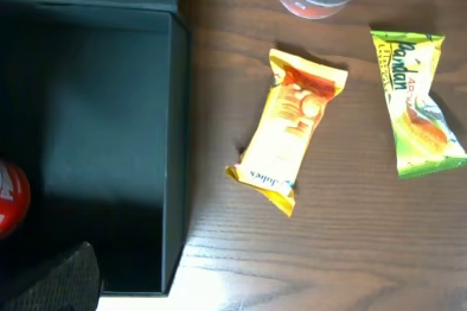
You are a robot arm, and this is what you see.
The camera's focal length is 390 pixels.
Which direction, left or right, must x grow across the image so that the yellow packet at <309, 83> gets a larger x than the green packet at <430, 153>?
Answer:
Left
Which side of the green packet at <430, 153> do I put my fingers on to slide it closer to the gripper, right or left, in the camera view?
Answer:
Right
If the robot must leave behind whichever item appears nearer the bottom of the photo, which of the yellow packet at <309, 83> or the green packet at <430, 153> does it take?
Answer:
The yellow packet
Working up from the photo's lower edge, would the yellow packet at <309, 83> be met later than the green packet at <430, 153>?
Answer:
Yes
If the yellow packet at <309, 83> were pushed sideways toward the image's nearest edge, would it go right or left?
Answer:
Right
